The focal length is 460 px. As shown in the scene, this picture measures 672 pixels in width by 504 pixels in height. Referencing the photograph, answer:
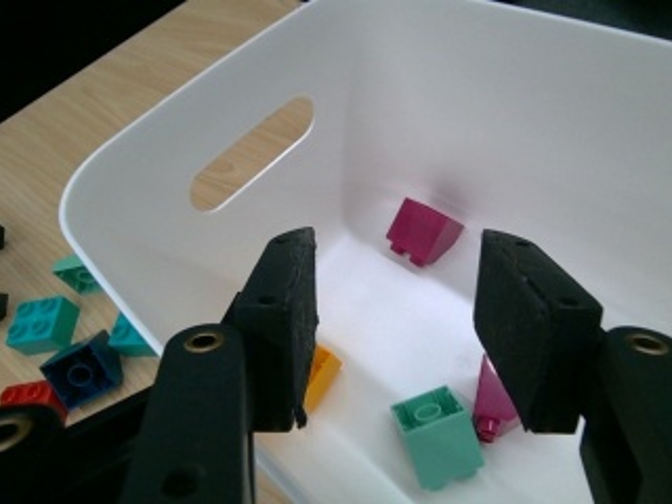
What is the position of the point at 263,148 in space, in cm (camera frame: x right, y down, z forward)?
(-6.1, -8.9, 39.5)

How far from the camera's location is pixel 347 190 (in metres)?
0.301

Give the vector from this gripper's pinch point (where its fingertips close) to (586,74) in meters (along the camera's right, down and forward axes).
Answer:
(0.086, -0.078, 0.065)

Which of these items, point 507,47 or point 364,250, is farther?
point 364,250

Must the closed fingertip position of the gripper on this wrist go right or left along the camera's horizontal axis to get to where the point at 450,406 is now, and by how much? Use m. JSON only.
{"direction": "right", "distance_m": 0.040}

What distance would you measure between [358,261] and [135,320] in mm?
186

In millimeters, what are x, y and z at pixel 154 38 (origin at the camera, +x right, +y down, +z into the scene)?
(-216, -255, 554)

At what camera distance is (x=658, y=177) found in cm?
18.2

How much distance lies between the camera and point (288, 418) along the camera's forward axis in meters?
0.079

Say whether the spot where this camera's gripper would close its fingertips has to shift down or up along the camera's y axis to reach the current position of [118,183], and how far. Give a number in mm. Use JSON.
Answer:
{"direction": "up", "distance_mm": 34}

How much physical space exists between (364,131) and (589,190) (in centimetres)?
12.9

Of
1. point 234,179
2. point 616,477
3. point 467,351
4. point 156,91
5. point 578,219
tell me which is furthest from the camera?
point 156,91

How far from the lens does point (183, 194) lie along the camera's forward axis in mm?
215

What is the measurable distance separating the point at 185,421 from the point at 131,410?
17 millimetres

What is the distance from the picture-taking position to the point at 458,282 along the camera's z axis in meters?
0.276

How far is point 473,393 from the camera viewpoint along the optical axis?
237mm

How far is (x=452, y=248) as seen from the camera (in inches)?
11.41

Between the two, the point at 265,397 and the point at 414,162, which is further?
the point at 414,162

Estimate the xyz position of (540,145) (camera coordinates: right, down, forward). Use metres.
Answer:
(0.099, -0.051, 0.215)

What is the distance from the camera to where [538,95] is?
0.648ft

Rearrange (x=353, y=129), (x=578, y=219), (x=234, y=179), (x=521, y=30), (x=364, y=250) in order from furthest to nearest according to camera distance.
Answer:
1. (x=234, y=179)
2. (x=364, y=250)
3. (x=353, y=129)
4. (x=578, y=219)
5. (x=521, y=30)

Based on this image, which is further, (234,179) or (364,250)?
(234,179)

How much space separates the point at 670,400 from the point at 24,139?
572 millimetres

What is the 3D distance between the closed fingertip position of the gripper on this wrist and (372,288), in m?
0.176

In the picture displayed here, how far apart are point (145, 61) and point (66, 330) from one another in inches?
13.42

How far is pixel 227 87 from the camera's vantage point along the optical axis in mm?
207

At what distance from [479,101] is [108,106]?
1.350 ft
